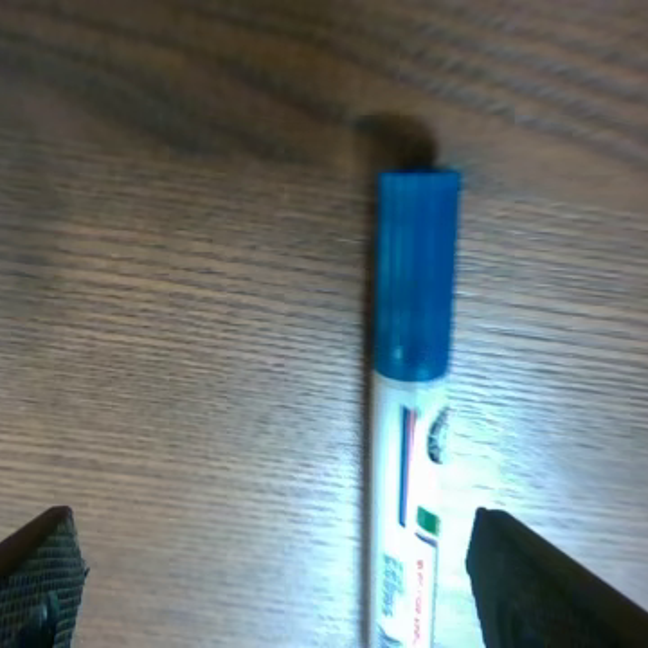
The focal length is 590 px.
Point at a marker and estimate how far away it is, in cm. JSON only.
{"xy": [418, 191], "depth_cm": 10.1}
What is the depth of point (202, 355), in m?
0.126
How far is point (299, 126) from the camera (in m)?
0.110
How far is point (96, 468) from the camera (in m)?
0.136
